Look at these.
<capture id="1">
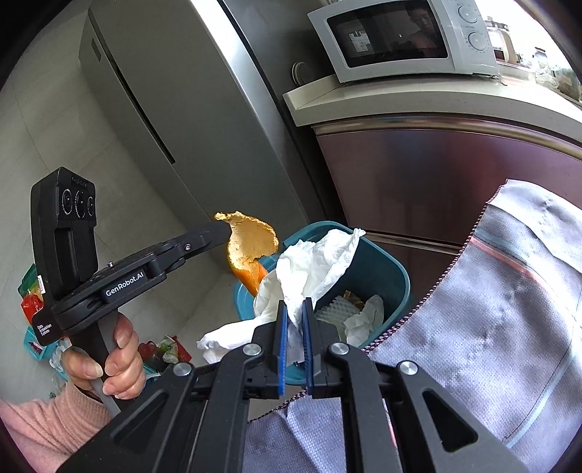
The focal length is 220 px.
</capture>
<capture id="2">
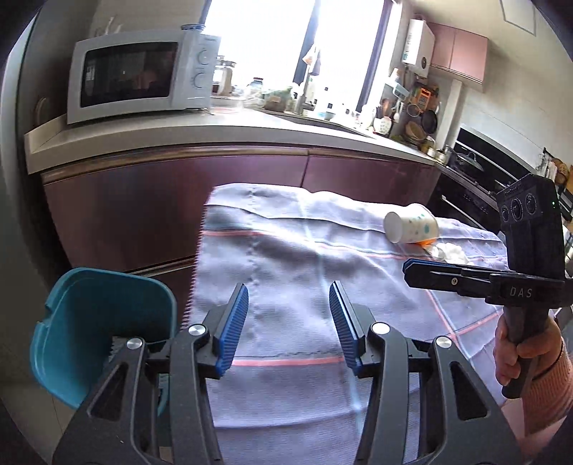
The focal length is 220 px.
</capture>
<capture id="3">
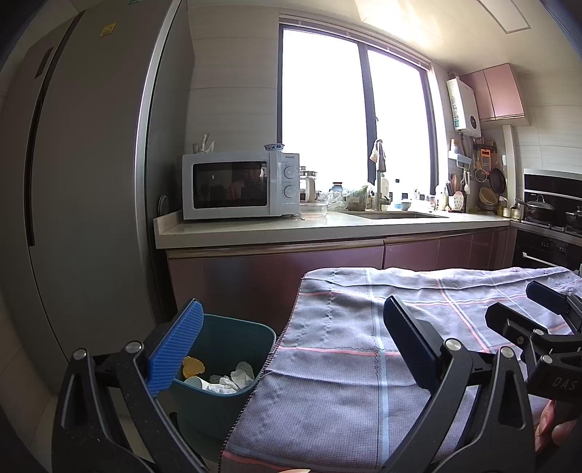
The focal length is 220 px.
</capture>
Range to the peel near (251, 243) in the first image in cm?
about 19.8 cm

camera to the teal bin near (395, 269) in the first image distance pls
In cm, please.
about 23.4 cm

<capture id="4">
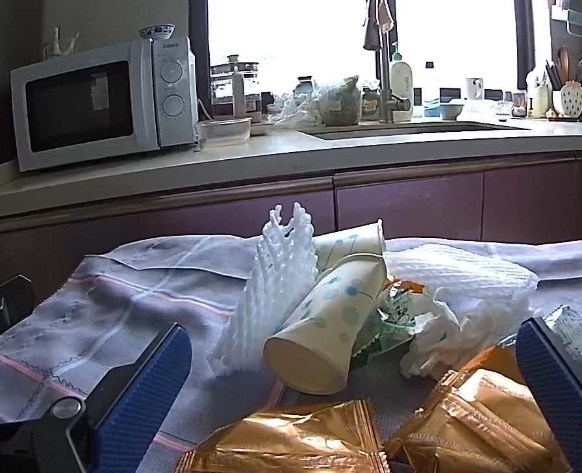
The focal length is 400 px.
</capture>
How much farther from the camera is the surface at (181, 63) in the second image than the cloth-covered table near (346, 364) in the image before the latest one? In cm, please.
17.3 cm

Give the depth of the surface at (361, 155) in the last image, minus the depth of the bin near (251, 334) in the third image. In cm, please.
32.4 cm

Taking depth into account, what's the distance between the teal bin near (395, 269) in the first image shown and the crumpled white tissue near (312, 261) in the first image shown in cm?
about 14.6 cm

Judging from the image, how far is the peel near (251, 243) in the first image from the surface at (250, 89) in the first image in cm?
about 35.8 cm

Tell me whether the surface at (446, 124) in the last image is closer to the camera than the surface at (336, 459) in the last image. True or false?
false

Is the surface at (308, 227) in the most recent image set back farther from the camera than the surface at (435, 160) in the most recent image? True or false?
false

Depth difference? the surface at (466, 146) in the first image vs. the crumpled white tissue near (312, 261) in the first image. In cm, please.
about 14.2 cm

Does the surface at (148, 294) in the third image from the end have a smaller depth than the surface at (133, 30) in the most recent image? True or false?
true

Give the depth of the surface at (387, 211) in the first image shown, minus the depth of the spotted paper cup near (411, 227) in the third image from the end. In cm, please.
20.9 cm

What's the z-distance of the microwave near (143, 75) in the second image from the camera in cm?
about 36.9 cm

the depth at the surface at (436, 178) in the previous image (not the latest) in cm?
about 163.9 cm

